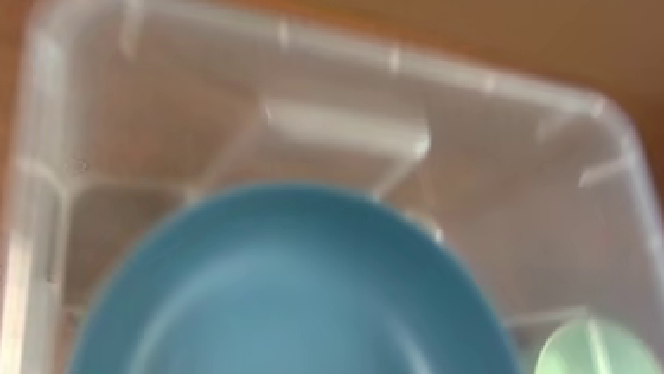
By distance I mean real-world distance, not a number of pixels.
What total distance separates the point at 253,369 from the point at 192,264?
0.060 m

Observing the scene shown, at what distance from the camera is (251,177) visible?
296 mm

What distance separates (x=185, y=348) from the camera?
25.3 cm

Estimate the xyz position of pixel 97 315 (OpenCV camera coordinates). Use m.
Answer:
(-0.092, 0.050, 0.208)

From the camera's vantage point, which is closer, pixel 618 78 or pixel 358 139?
pixel 358 139

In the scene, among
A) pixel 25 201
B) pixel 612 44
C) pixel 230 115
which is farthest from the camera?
pixel 612 44

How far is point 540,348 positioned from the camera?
328mm

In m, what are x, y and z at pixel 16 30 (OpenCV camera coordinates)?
(-0.183, -0.092, 0.308)

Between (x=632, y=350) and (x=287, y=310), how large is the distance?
0.772ft

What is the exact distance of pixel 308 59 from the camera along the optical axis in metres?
0.229

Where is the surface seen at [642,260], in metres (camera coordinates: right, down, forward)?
(0.141, 0.034, 0.277)

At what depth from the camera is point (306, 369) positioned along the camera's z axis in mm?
279

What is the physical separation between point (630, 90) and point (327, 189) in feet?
1.420

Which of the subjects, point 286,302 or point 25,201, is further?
point 286,302

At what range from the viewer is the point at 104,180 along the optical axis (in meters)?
0.292

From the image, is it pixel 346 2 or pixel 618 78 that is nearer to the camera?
pixel 346 2

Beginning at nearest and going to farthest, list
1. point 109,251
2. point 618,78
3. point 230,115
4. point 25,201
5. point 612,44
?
1. point 25,201
2. point 230,115
3. point 109,251
4. point 612,44
5. point 618,78

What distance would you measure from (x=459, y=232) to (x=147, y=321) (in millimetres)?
203

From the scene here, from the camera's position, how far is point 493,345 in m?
0.273

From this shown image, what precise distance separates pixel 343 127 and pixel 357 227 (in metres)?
0.049

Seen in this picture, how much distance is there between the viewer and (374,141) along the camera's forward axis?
273 millimetres

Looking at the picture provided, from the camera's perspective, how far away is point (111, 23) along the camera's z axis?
0.193 metres

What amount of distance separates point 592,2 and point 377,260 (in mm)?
297
